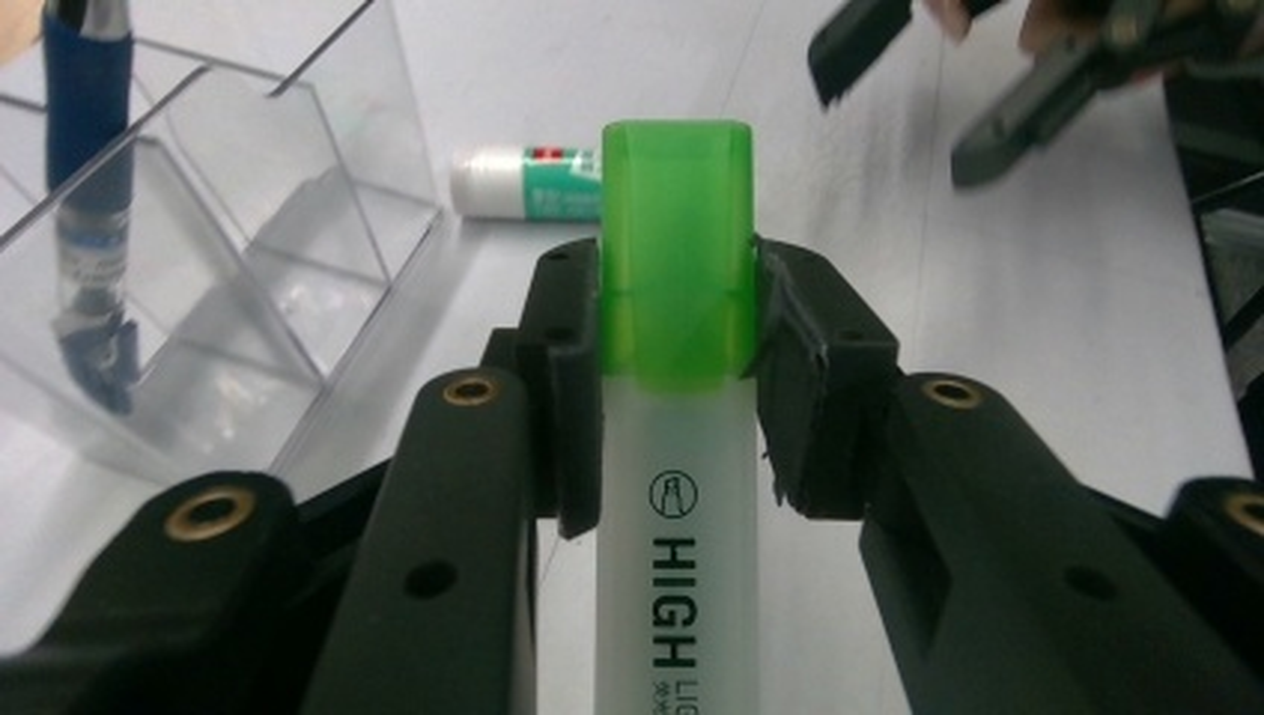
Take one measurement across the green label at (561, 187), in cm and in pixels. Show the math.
True size ≈ 2.3 cm
Endpoints: (561, 150), (561, 218)
Size in pixels = 218 - 150 = 68 px
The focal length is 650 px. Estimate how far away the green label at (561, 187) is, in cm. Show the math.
Depth = focal length × true size / size in pixels = 650 × 2.3 / 68 = 22.0 cm
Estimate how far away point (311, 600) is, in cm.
6.1
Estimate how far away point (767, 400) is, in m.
0.090
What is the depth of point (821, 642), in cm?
17.0
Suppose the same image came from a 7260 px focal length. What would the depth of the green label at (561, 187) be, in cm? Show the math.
Depth = focal length × true size / size in pixels = 7260 × 2.3 / 68 = 245.6 cm
